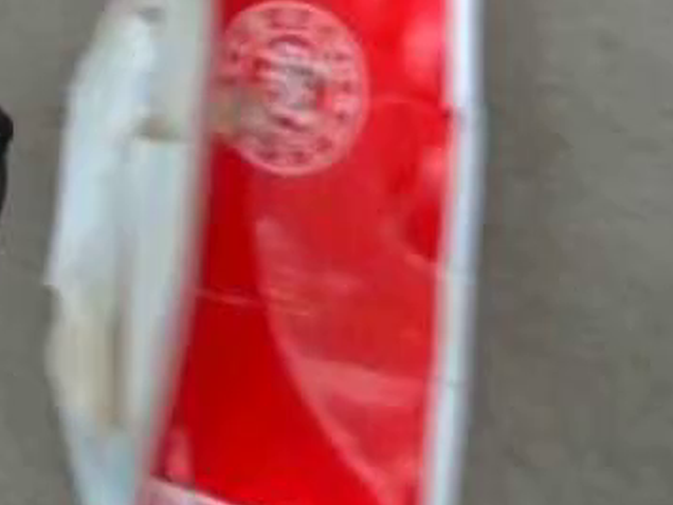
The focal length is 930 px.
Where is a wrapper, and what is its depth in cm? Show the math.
Pixel: (296, 293)
Endpoints: (48, 284), (472, 310)
Apparent size = sqrt((472 - 48)**2 + (310 - 284)**2) = 425 px
True size ~ 9.8 cm
Depth = focal length * true size / apparent size = 930 * 9.8 / 425 = 21.4 cm
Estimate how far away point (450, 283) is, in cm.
21.9
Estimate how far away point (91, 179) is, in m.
0.210
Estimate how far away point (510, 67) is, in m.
0.251
